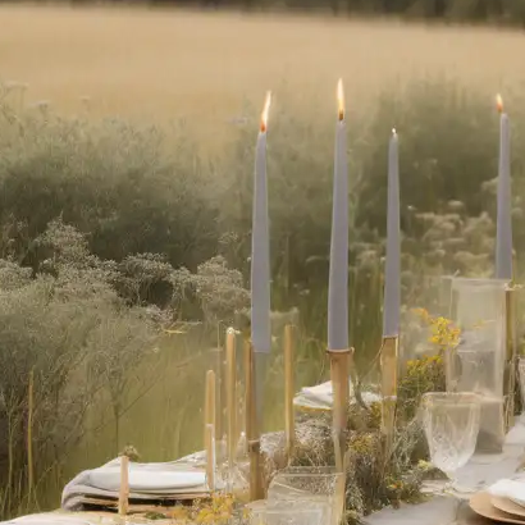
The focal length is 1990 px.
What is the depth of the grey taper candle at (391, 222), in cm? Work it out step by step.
Opposite edges: (397, 134), (391, 340)
Real span ≈ 25.9 cm
Span in pixels = √((397 − 391)² + (340 − 134)²) = 206 px
Depth = focal length × real span / span in pixels = 1990 × 25.9 / 206 = 250.2 cm
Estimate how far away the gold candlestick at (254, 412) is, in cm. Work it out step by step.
Opposite edges: (255, 349), (255, 501)
Real span ≈ 18.2 cm
Span in pixels = 501 − 349 = 152 px
Depth = focal length × real span / span in pixels = 1990 × 18.2 / 152 = 238.3 cm
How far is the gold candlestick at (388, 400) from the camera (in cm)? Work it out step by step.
Opposite edges: (389, 336), (387, 449)
Real span ≈ 15.4 cm
Span in pixels = √((389 − 387)² + (449 − 336)²) = 113 px
Depth = focal length × real span / span in pixels = 1990 × 15.4 / 113 = 271.2 cm
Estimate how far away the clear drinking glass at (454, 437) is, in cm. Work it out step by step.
Opposite edges: (450, 391), (450, 483)
Real span ≈ 11.9 cm
Span in pixels = 483 − 391 = 92 px
Depth = focal length × real span / span in pixels = 1990 × 11.9 / 92 = 257.4 cm
